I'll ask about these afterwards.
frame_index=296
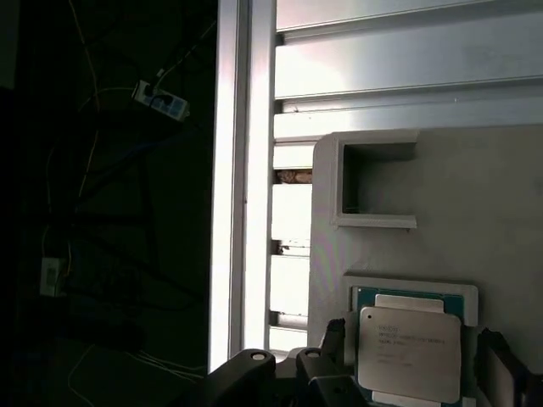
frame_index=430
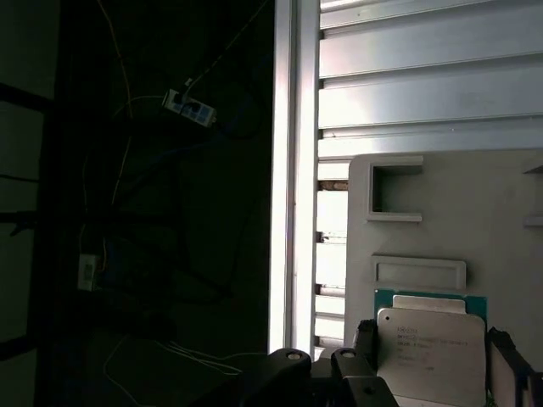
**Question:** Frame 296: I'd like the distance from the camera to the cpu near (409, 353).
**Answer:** 14.0 cm

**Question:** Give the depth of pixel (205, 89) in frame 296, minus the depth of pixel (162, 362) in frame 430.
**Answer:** -24.7 cm

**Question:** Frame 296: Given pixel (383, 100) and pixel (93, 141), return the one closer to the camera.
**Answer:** pixel (383, 100)

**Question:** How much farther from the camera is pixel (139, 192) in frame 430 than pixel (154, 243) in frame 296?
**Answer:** 28.3 cm

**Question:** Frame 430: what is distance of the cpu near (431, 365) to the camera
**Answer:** 14.2 cm

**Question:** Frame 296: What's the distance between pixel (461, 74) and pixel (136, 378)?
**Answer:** 118.0 cm

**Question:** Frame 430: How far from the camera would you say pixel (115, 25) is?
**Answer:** 139.3 cm

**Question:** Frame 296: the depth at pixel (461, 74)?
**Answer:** 14.3 cm

